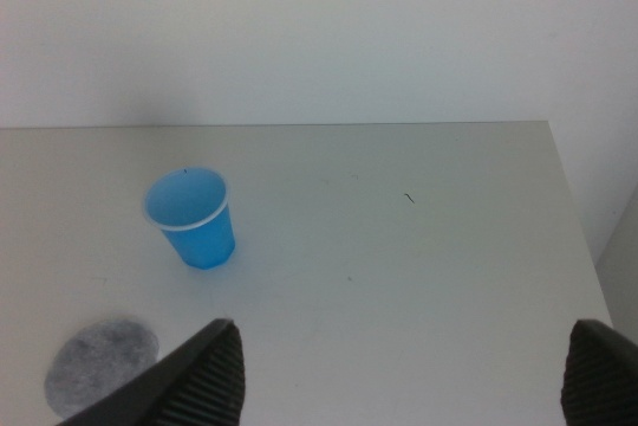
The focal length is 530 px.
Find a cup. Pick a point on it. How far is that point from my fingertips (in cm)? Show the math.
Where the fingertips would meet: pixel (407, 354), depth ≈ 11.9 cm
Cup: pixel (187, 195), depth ≈ 49.3 cm
Ahead = object depth − fingertip depth = 49.3 − 11.9 = 37.4 cm
Right of the fingertips ≈ -18.2 cm
Down from the fingertips ≈ -4.6 cm
Straight-line distance = √(ahead² + right² + down²) = √(37.4² + (-18.2)² + (-4.6)²) = 41.8 cm
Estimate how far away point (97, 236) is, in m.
0.542
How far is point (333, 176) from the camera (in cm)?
59.2
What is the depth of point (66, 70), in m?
0.578
